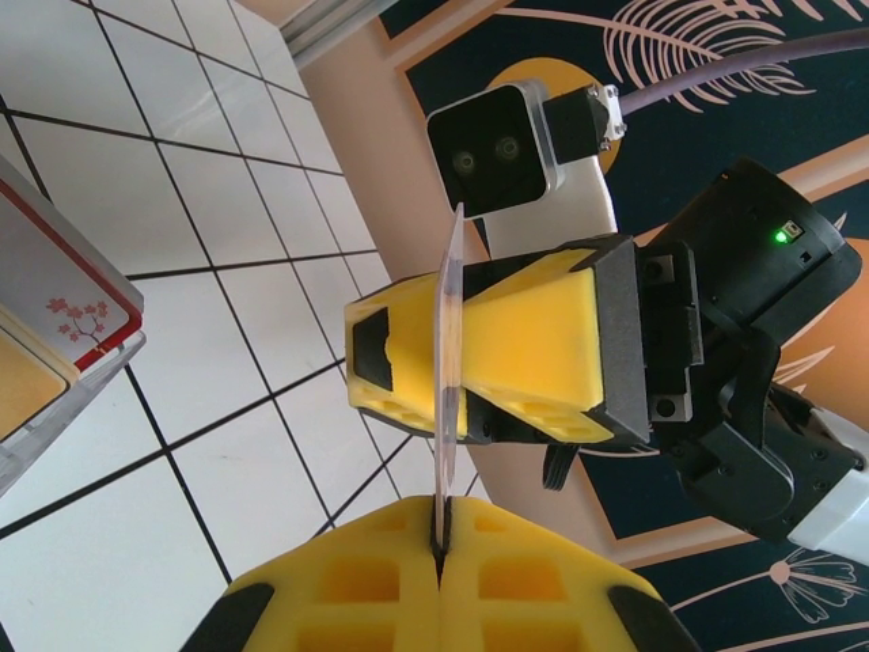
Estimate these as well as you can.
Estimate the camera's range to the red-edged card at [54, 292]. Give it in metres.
0.197 m
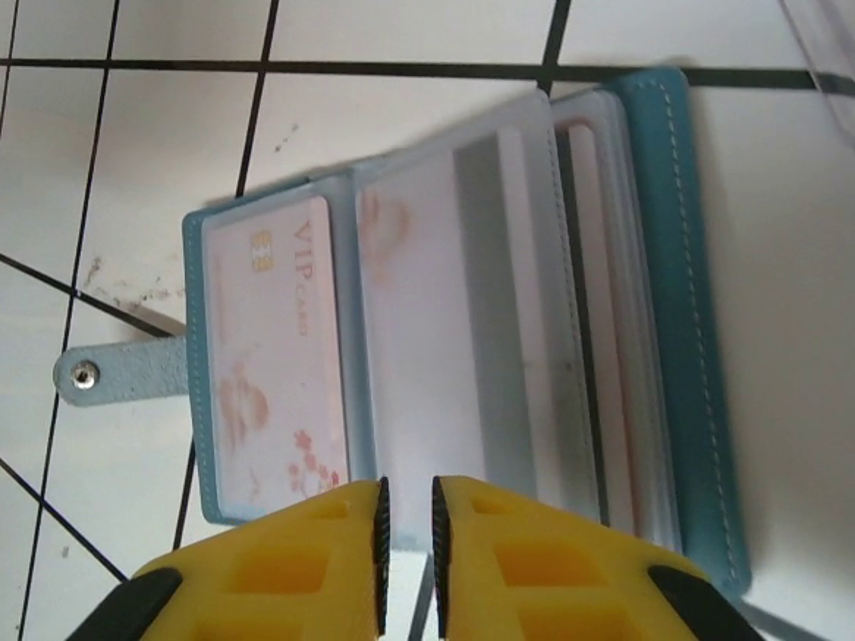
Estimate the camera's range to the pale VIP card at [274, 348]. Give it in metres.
0.167 m
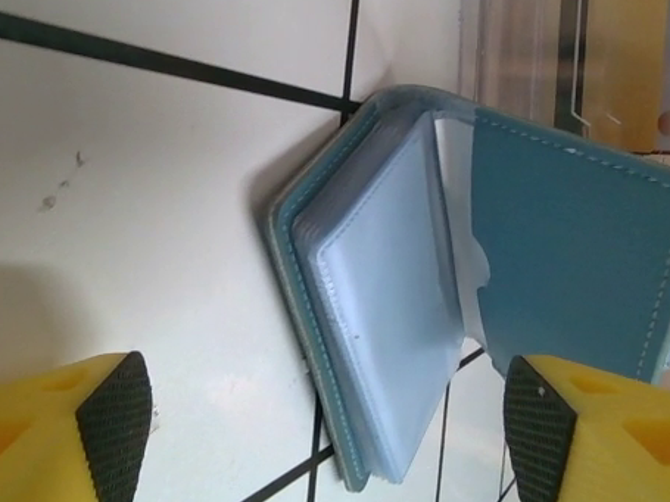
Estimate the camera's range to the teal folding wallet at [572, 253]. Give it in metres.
0.153 m
